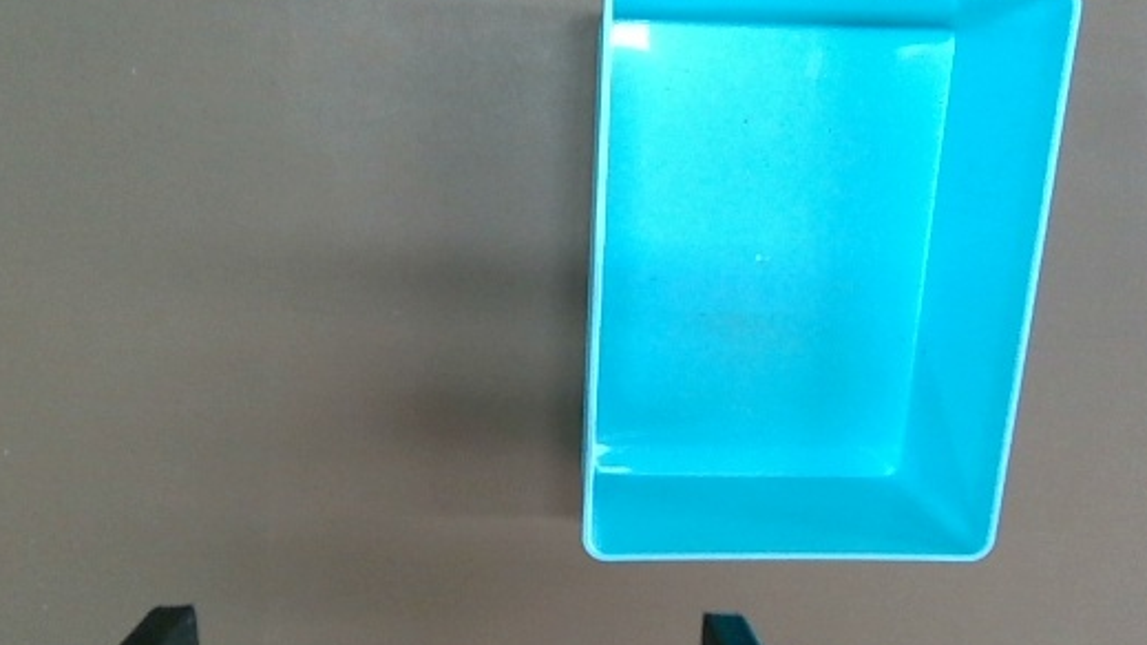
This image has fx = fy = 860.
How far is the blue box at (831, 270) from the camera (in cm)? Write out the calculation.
Physical size ≈ 24.9 cm
Endpoints: (592, 262), (1036, 277)
Size in the image = √((1036 − 592)² + (277 − 262)²) = 444 px
Distance from the camera = focal length × physical size ÷ size in the image = 860 × 24.9 ÷ 444 = 48.2 cm
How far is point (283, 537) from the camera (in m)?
0.589
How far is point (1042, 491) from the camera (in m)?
0.593
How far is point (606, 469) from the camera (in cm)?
58.4
